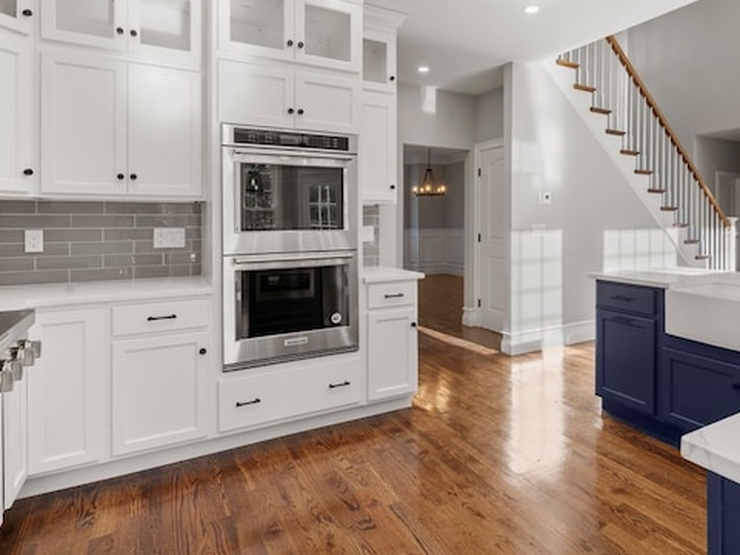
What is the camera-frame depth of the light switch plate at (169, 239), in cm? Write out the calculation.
Edge pixels: (153, 237), (186, 237)
Physical size across the line of sight ≈ 19.8 cm
Size in the image = 186 - 153 = 33 px
Focal length ≈ 500 px
Distance from the camera = focal length * physical size / size in the image = 500 * 19.8 / 33 = 300.0 cm
